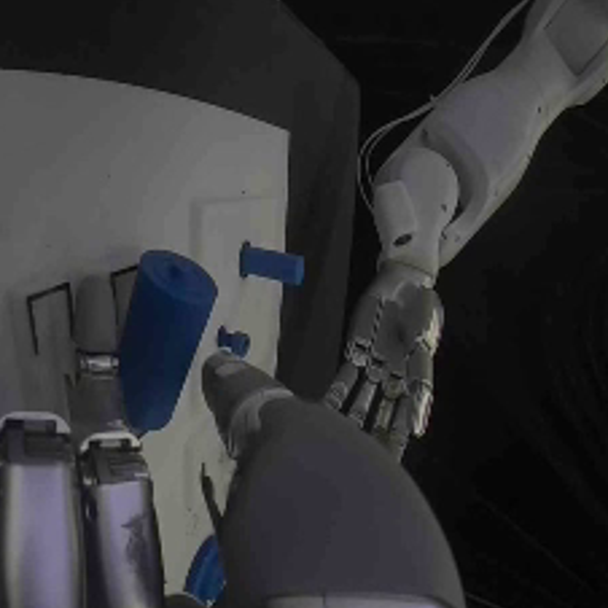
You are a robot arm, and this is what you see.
the spot at (168, 63) camera range:
171 millimetres.
the spot at (76, 162) depth (from camera):
123 millimetres.
farther from viewpoint the spot at (243, 28) vs the spot at (73, 9):
The spot at (243, 28).
deeper of the spot at (353, 103) and the spot at (442, 44):
The spot at (442, 44).
the spot at (149, 211) distance to camera:
167 millimetres.
Distance (the spot at (149, 211), the spot at (442, 44)):
1233 millimetres.
